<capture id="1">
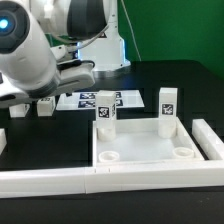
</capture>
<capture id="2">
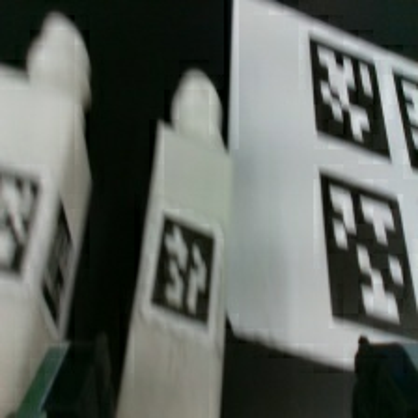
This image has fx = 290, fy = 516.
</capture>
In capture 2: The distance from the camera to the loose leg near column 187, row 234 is 0.11 meters.
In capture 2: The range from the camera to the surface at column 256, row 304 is 0.14 meters.
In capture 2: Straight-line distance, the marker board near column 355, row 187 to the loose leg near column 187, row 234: 0.11 meters.
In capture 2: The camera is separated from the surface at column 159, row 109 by 0.16 meters.
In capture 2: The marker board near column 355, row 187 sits 0.17 meters from the camera.
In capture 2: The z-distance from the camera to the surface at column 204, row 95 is 0.14 meters.
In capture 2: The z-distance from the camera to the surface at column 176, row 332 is 0.10 meters.
